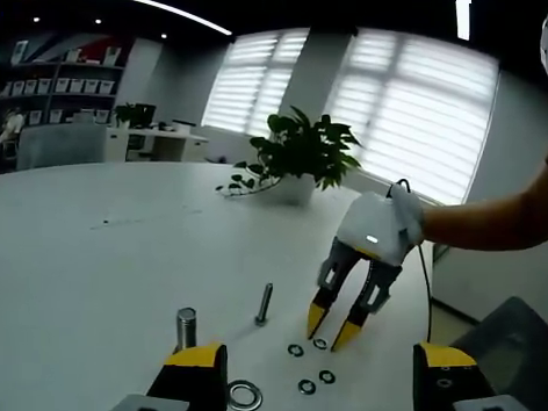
The large bolt at (186,327) is at a depth of 0.18 metres.
The point at (404,158) is at a depth of 2.16 metres.
The point at (244,63) is at a depth of 3.58 metres.
The point at (150,251) is at a depth of 0.38 metres.
